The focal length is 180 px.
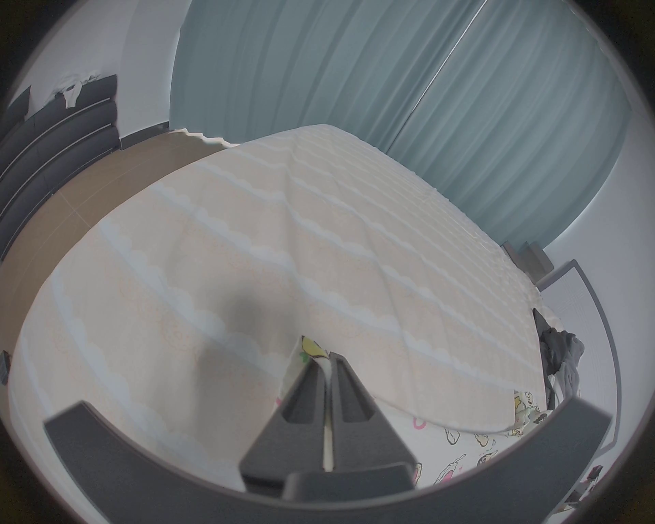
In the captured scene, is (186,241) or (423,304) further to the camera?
(423,304)

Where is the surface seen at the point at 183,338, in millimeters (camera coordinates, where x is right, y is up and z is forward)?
(-95, -50, 91)

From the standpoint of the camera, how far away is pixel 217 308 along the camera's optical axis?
0.112 meters

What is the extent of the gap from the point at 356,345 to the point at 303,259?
3.61 inches

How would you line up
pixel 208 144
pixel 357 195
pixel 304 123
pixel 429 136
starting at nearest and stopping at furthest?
1. pixel 357 195
2. pixel 429 136
3. pixel 304 123
4. pixel 208 144

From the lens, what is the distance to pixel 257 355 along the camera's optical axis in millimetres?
105

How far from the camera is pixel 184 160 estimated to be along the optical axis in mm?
830

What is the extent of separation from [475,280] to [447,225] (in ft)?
0.662

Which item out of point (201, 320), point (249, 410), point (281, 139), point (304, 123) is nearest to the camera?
point (249, 410)

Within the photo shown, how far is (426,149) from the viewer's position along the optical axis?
2.696ft

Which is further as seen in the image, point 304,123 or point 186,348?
point 304,123

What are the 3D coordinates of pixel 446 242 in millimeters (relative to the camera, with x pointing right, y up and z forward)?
(283, 47, 370)

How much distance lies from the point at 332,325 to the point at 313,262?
64mm

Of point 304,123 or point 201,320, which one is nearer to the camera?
point 201,320

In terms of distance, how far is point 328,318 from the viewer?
14.3 centimetres

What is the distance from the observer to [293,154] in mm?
315

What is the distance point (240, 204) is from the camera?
0.596 ft

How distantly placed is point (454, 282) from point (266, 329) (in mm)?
311

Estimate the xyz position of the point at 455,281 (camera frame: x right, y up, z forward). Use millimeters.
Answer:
(235, -35, 279)

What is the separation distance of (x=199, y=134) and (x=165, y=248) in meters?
1.621

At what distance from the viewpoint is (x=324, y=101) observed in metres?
0.777

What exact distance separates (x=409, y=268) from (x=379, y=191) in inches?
8.50

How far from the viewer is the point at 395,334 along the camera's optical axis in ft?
0.519
